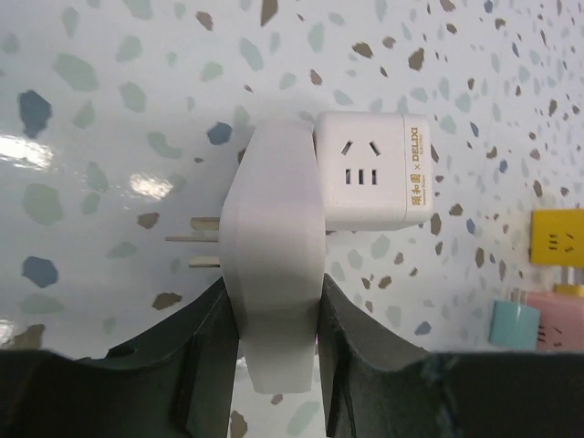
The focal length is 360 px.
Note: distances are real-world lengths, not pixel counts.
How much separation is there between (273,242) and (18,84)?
0.491 ft

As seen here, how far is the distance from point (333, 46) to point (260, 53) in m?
0.06

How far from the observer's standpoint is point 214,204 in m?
0.21

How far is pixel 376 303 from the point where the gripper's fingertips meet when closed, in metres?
0.14

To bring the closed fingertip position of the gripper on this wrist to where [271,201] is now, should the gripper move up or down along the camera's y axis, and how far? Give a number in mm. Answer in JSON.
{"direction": "up", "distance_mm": 31}

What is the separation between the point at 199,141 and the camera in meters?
0.20

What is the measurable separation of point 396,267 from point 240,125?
0.16 metres

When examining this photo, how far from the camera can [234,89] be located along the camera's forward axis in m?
0.21

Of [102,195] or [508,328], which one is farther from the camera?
[508,328]

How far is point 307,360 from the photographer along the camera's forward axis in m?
0.14

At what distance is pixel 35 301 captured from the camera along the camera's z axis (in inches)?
6.39

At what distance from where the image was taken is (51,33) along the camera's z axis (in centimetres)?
16.6

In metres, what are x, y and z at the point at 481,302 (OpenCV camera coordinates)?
(0.174, 0.077, 0.336)

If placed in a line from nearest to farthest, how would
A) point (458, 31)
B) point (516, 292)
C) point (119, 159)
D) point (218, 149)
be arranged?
point (119, 159) < point (218, 149) < point (458, 31) < point (516, 292)

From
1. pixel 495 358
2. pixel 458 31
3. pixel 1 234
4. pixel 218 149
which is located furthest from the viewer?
pixel 458 31

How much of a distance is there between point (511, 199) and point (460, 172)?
8.7cm

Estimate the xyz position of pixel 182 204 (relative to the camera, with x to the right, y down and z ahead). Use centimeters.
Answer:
(-6.4, -0.9, 19.7)

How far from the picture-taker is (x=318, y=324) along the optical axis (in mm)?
131

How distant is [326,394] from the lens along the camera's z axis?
0.356 ft

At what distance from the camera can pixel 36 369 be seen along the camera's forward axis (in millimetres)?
34

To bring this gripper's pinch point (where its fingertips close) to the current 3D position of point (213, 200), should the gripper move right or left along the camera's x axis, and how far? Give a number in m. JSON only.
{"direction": "left", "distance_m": 0.041}

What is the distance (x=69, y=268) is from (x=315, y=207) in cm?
13.4

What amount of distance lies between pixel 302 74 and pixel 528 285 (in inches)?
12.98

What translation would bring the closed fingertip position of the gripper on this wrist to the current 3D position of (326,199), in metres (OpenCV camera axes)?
(0.021, -0.035, 0.016)

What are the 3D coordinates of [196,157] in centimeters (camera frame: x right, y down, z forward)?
(-5.7, -3.6, 20.1)

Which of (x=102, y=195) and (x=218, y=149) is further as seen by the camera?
(x=218, y=149)
